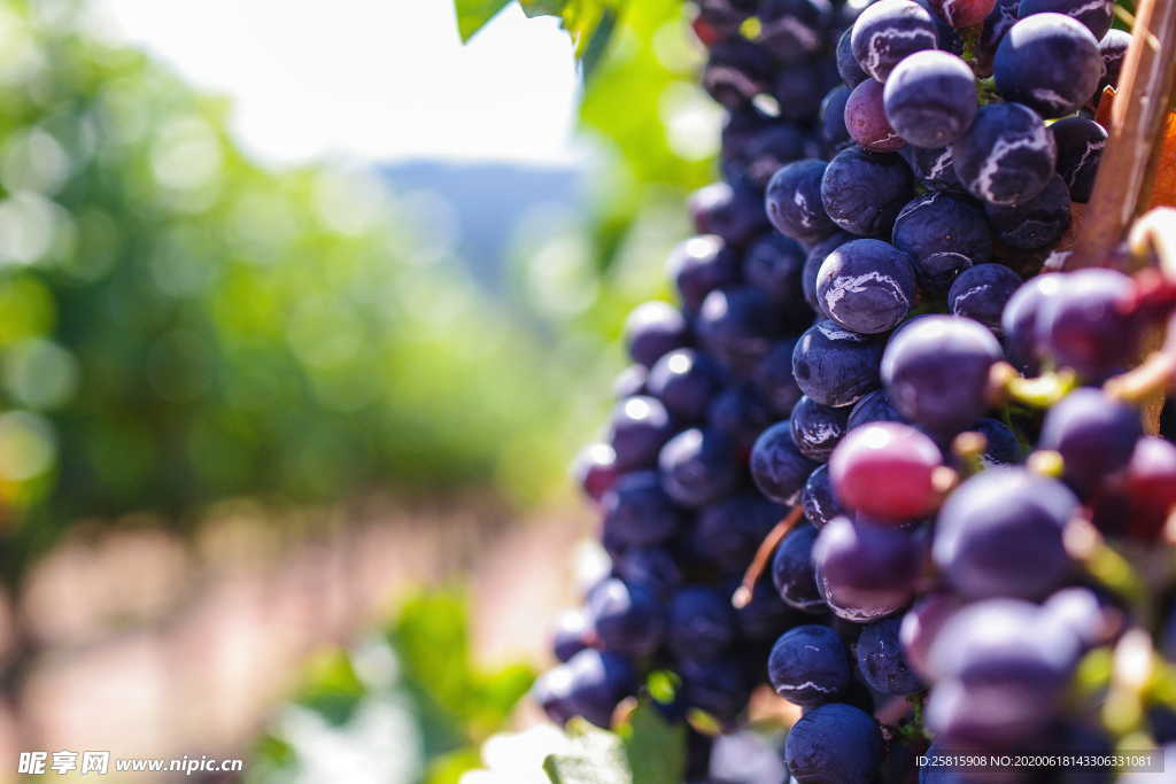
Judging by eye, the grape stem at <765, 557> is two hundred nine millimetres from the camera.
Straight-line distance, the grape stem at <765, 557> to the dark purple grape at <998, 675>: seventy-seven millimetres.
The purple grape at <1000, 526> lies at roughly one hundred thirty-seven millimetres from the camera.
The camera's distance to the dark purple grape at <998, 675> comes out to one hundred thirty-two millimetres.
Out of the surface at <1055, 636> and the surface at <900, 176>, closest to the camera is the surface at <1055, 636>.
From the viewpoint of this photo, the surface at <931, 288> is one hundred ninety-one millimetres away.
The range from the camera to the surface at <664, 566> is two hundred forty-three millimetres.
